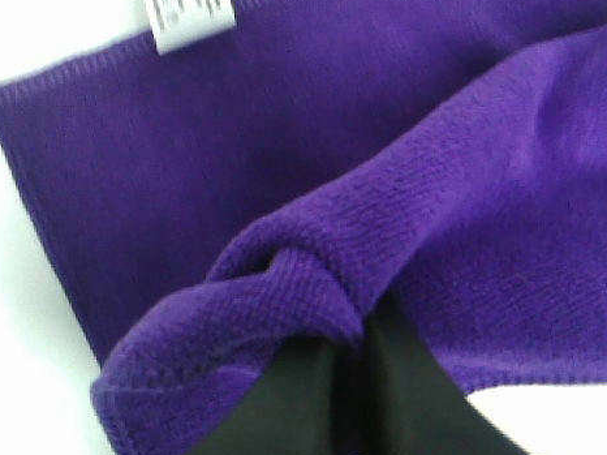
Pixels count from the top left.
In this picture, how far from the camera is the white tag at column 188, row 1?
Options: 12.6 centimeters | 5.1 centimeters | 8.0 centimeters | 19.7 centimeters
19.7 centimeters

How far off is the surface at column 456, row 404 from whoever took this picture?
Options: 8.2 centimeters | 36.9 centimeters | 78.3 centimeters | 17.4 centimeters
8.2 centimeters

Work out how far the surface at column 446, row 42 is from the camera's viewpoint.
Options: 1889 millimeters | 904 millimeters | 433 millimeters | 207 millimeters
207 millimeters

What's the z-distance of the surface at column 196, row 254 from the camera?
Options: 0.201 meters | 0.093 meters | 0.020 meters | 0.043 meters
0.201 meters

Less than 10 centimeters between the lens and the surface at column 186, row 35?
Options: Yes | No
No

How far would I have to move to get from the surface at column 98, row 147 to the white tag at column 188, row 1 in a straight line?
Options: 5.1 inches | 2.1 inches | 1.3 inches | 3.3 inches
2.1 inches

